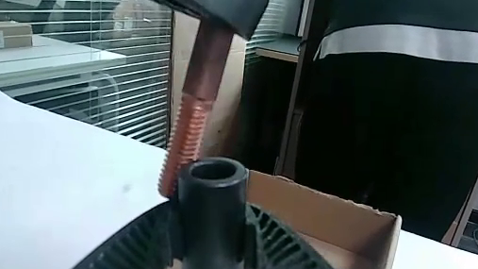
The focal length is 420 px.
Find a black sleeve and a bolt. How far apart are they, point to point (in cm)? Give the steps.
Black sleeve: at (211, 225), depth: about 13.1 cm
Bolt: at (192, 111), depth: about 13.0 cm
Difference in the image plane: about 3.5 cm
Depth difference = 13.1 - 13.0 = 0.1 cm
Distance = sqrt(difference in the image plane^2 + depth difference^2) = sqrt(3.5^2 + 0.1^2) = 3.5 cm
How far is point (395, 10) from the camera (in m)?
0.692
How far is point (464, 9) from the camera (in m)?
0.654
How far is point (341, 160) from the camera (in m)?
0.917
